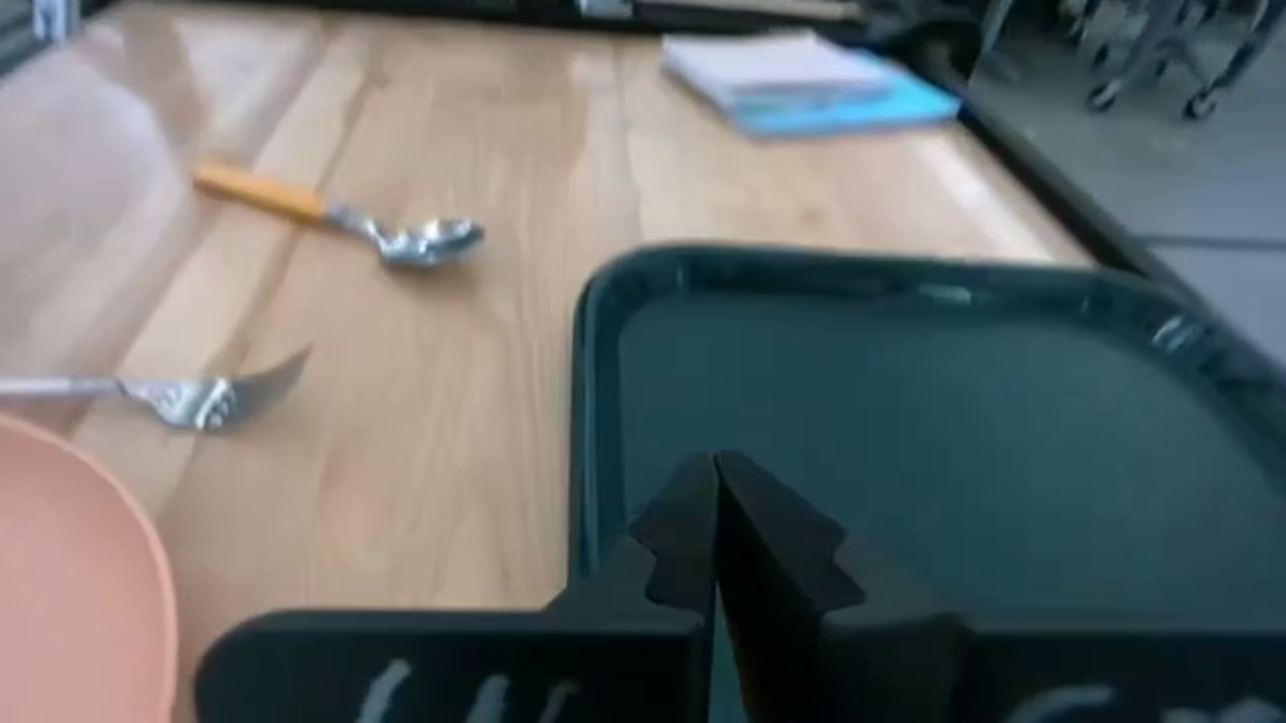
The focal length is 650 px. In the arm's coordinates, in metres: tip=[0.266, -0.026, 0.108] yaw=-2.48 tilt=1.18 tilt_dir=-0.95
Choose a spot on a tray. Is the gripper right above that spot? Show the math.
Tray: pixel (925, 462)
Where the gripper would land: below the image
Gap right in the image ~ 0.121 m
Gap up in the image ~ 0.106 m
Image right, in the arm's axes = (cos(yaw), sin(yaw)) = (cos(-2.48), sin(-2.48)) = (-0.789, -0.614)
Image up, in the arm's axes = (-sin(yaw), cos(yaw)) = (0.614, -0.789)
Move = gap right * image right + gap up * image up = 0.121 * (-0.789, -0.614) + 0.106 * (0.614, -0.789) = (-0.030, -0.158) m
Goal = tip + move = (0.266, -0.026) + (-0.030, -0.158) = (0.236, -0.184) m
Length of the move = sqrt((-0.030)**2 + (-0.158)**2) = 0.161 m
Lined up (within 0.02 m)? 0.161 >= 0.02, so no
